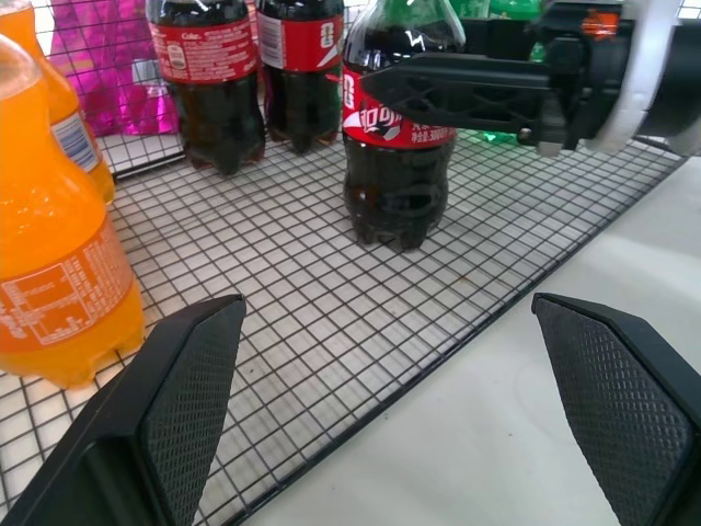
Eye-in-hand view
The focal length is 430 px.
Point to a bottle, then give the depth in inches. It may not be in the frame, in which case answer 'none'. x=395, y=164, 8.8 in
